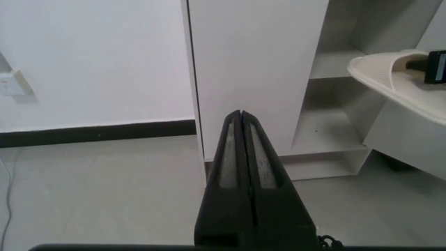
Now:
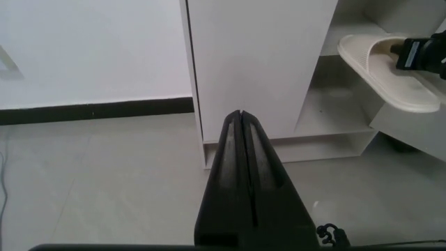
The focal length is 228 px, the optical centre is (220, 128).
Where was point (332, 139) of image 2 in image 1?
[328, 158]
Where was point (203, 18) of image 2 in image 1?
[204, 45]
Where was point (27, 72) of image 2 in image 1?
[41, 96]
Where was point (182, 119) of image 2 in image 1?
[184, 141]
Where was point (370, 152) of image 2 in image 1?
[366, 171]
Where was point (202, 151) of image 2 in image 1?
[203, 169]
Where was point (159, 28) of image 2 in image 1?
[164, 56]
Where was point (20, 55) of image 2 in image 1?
[37, 81]
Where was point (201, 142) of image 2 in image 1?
[202, 160]
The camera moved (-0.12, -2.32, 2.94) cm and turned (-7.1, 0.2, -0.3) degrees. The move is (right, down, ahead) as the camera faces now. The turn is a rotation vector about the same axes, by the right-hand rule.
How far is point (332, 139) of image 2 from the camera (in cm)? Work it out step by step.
Match in image 1: (328, 158)
Lens distortion: small
Without the rotation = (328, 158) rotated by (7.1, -0.2, 0.3) degrees = (326, 130)
Parallax in y = 130 - 139 = -9 px, too small to triangulate
Depth ≈ 66.4 cm
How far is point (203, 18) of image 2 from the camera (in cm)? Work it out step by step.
Match in image 1: (204, 45)
Lens distortion: small
Without the rotation = (204, 45) rotated by (7.1, -0.2, 0.3) degrees = (203, 11)
Parallax in y = 11 - 18 = -7 px, too small to triangulate
Depth ≈ 31.5 cm
